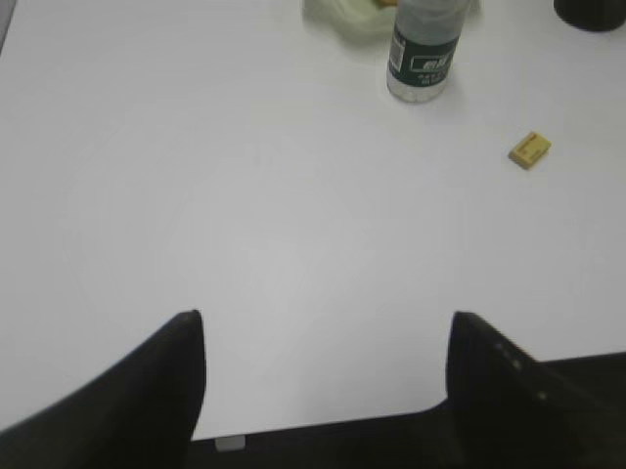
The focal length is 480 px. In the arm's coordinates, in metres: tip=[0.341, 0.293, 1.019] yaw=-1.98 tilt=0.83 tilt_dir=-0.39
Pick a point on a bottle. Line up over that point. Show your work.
Bottle: pixel (428, 24)
Going straight down, the gripper lands at: (325, 426)
Offset right in the image ≈ 0.084 m
Offset up in the image ≈ 0.296 m
Image right, in the arm's axes = (cos(yaw), sin(yaw)) = (cos(-1.98), sin(-1.98)) = (-0.398, -0.917)
Image up, in the arm's axes = (-sin(yaw), cos(yaw)) = (0.917, -0.398)
Move = offset right * image right + offset up * image up = 0.084 * (-0.398, -0.917) + 0.296 * (0.917, -0.398) = (0.238, -0.195) m
Target = tip + move = (0.341, 0.293) + (0.238, -0.195) = (0.579, 0.098) m
Distance to move = sqrt(0.238^2 + (-0.195)^2) = 0.308 m
Lined up before moving (within 0.02 m)? 0.308 >= 0.02, so no
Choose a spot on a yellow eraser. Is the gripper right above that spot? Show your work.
Yellow eraser: pixel (533, 147)
Going straight down, the gripper lands at: (325, 426)
Offset right in the image ≈ 0.185 m
Offset up in the image ≈ 0.231 m
Image right, in the arm's axes = (cos(yaw), sin(yaw)) = (cos(-1.98), sin(-1.98)) = (-0.398, -0.917)
Image up, in the arm's axes = (-sin(yaw), cos(yaw)) = (0.917, -0.398)
Move = offset right * image right + offset up * image up = 0.185 * (-0.398, -0.917) + 0.231 * (0.917, -0.398) = (0.138, -0.262) m
Target = tip + move = (0.341, 0.293) + (0.138, -0.262) = (0.479, 0.031) m
Distance to move = sqrt(0.138^2 + (-0.262)^2) = 0.296 m
Lined up (within 0.02 m)? 0.296 >= 0.02, so no
